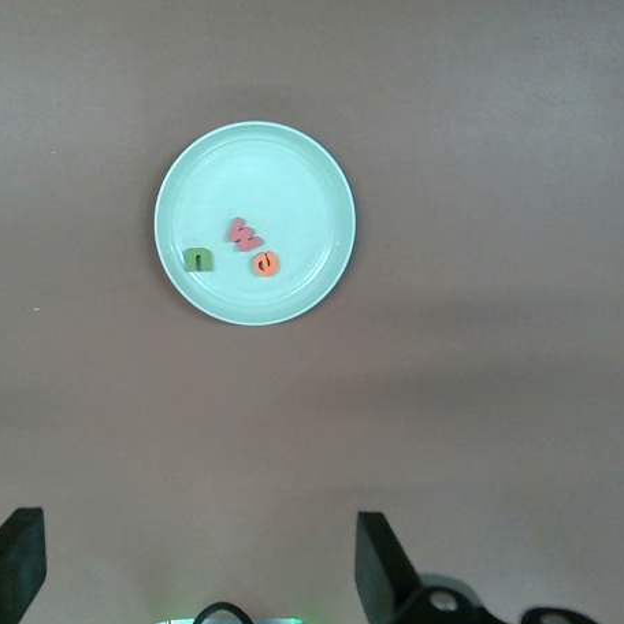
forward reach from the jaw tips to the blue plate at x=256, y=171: 38.4 centimetres.
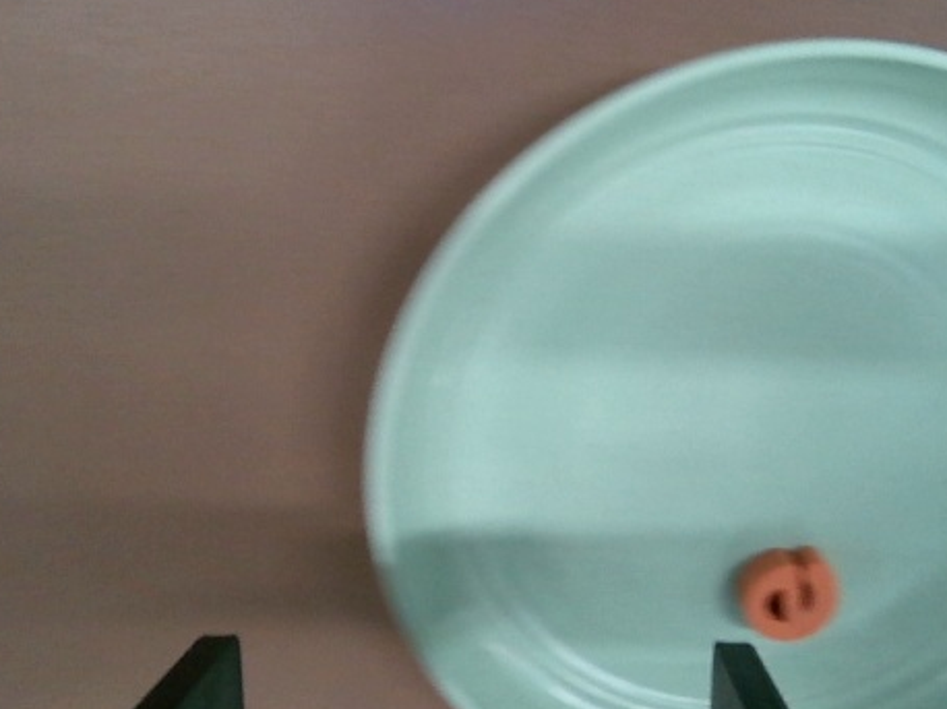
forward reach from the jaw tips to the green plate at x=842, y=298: 4.0 centimetres.
